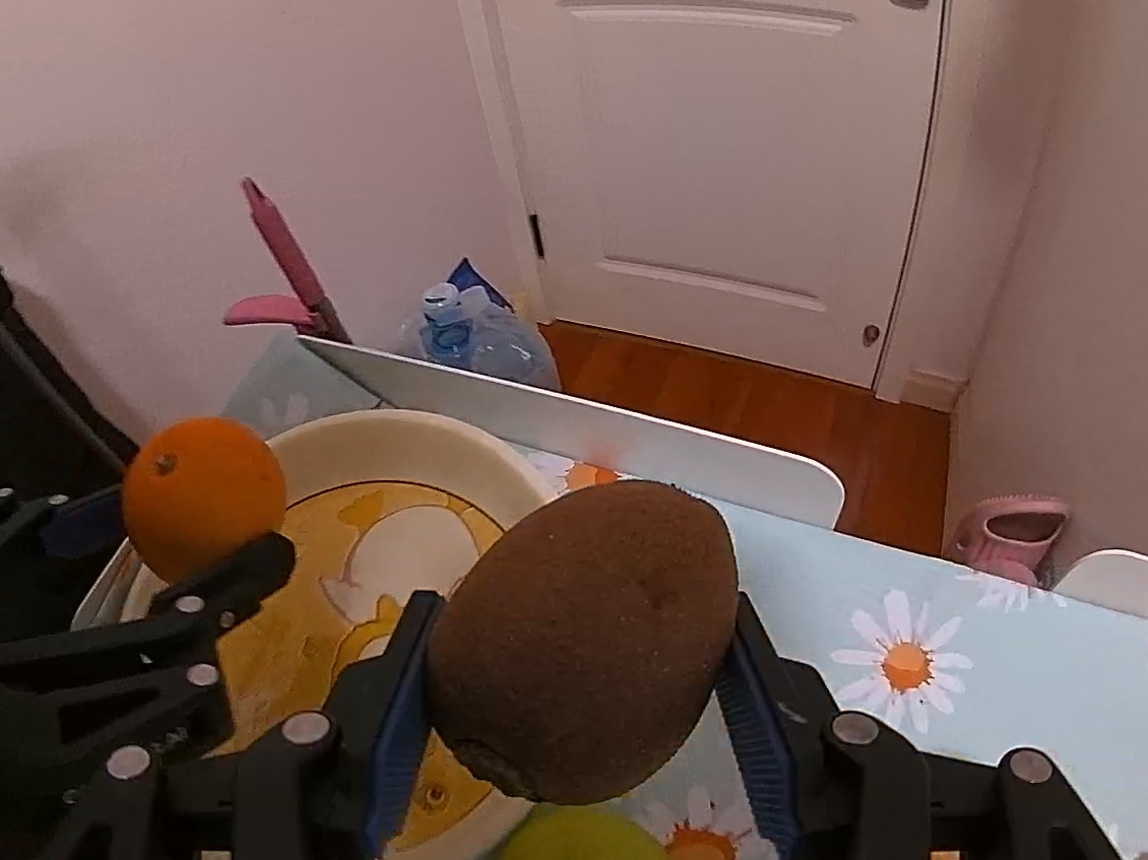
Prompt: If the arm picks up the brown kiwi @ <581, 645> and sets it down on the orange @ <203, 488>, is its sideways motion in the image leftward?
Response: yes

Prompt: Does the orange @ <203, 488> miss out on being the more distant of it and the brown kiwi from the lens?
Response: no

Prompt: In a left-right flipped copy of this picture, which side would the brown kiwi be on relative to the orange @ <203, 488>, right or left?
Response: left

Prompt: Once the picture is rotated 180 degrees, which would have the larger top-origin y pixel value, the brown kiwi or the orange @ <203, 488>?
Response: the orange

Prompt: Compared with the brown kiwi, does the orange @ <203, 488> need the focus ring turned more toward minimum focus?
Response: no

